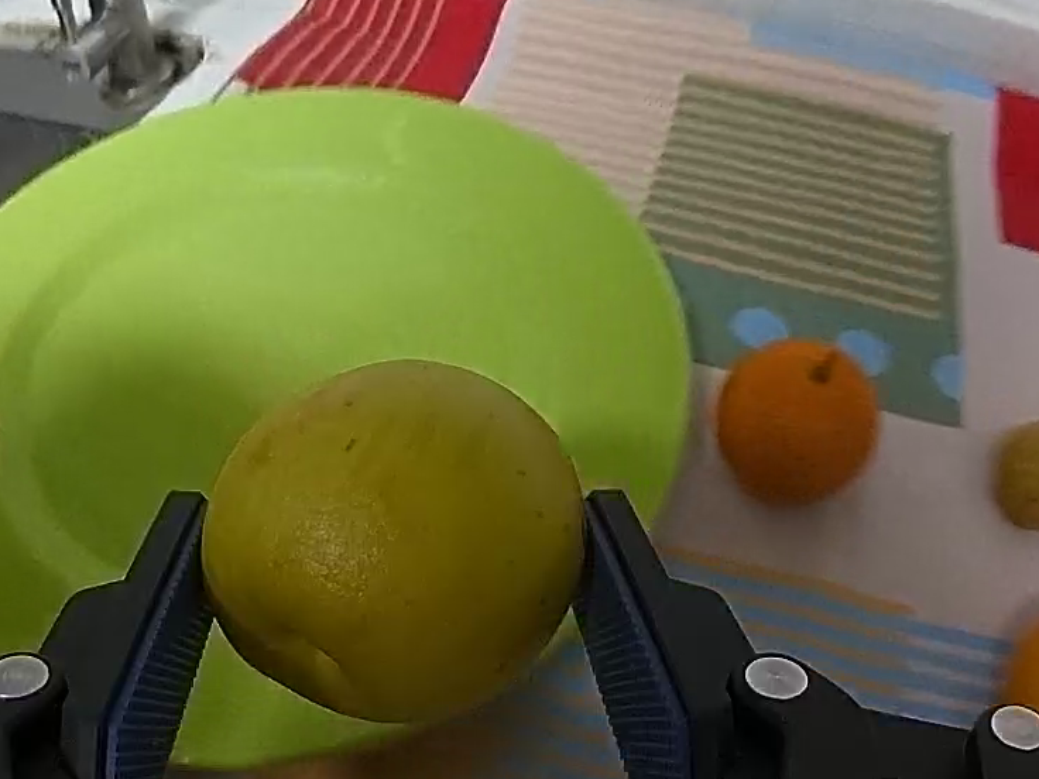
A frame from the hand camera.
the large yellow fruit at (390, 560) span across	4.6 centimeters
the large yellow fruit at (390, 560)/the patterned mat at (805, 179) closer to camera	the large yellow fruit
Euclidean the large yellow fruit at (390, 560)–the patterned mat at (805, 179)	23.6 centimeters
